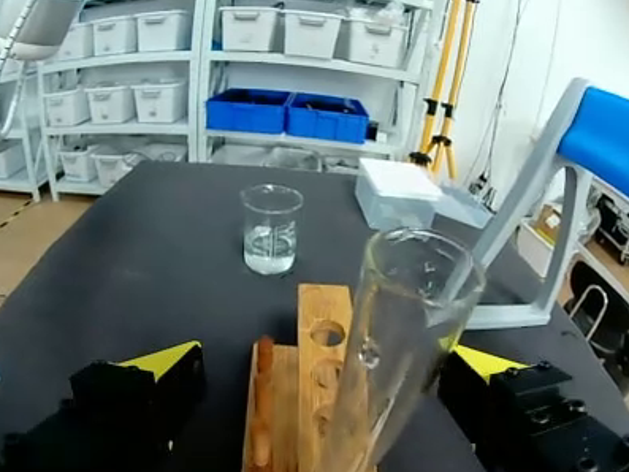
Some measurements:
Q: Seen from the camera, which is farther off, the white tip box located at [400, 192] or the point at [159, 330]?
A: white tip box located at [400, 192]
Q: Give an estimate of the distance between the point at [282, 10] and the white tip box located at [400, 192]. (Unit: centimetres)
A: 134.3
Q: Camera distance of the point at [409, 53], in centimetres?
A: 179.3
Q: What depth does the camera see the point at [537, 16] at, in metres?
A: 1.713
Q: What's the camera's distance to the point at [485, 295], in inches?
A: 14.6
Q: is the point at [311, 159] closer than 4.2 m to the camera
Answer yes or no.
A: yes
